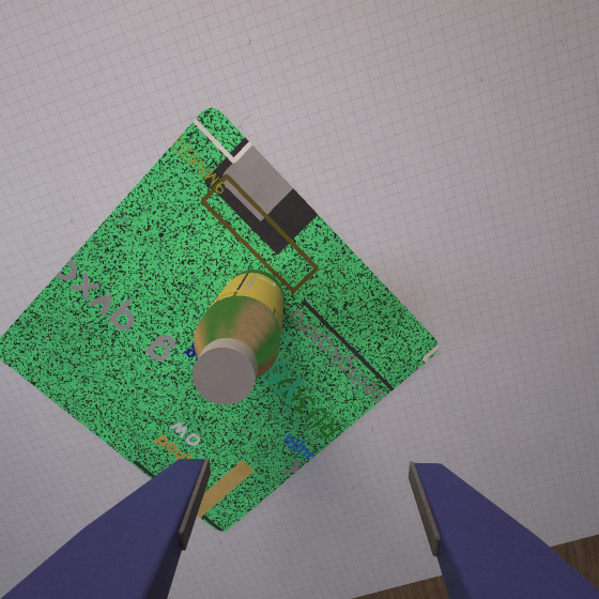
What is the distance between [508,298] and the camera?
1.112ft

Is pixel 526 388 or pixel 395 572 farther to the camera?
pixel 395 572

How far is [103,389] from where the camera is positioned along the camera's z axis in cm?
35.6

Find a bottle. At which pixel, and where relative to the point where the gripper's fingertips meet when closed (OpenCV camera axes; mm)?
[239,337], offset (-34, -32, 85)

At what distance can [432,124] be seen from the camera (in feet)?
1.00

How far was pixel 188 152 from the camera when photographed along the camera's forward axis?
307 millimetres

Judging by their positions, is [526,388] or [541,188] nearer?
[541,188]

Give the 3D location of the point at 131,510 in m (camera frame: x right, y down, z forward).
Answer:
(-0.042, 0.053, 0.101)

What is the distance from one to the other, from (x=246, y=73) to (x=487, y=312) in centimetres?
26.9

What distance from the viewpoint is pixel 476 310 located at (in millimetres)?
341

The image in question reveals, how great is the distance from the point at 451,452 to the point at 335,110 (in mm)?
315

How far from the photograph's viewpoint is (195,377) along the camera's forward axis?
0.19 meters

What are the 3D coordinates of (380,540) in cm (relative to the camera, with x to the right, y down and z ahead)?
(8.0, 23.9, 40.1)

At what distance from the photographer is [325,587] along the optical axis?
1.361 feet

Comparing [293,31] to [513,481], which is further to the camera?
[513,481]

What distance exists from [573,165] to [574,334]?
0.14 m

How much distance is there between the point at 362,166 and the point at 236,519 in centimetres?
34.3

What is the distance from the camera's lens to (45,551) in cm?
40.0
